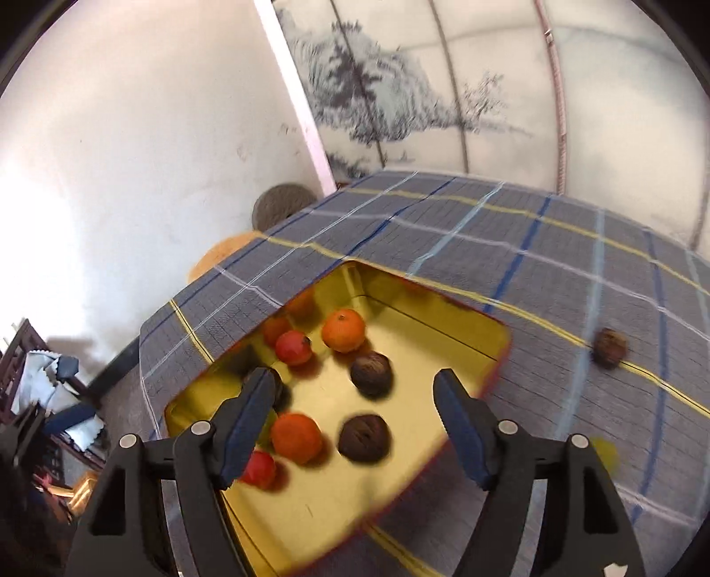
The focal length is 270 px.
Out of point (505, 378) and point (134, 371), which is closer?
point (505, 378)

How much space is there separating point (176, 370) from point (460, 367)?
327mm

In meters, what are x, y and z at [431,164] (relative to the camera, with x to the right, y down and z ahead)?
(0.365, -0.638, 1.123)

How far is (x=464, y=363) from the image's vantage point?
0.207m

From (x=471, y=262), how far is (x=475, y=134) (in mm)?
869

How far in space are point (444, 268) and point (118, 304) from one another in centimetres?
178.1

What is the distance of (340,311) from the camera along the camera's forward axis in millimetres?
246

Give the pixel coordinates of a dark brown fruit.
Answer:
(610, 348)

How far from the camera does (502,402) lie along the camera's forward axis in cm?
17.3

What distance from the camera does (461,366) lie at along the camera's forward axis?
0.676 ft

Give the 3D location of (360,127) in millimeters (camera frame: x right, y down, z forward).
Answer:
(39, -936, 1255)

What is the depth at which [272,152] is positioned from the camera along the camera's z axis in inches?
58.61

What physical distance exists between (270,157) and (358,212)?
1367 mm

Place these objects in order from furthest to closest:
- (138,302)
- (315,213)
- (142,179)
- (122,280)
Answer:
1. (138,302)
2. (122,280)
3. (142,179)
4. (315,213)

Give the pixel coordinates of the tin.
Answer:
(496, 355)

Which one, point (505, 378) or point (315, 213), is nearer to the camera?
point (505, 378)

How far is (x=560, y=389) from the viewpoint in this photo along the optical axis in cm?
16.1

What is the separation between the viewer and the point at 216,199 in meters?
1.401

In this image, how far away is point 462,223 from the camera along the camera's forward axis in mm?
368
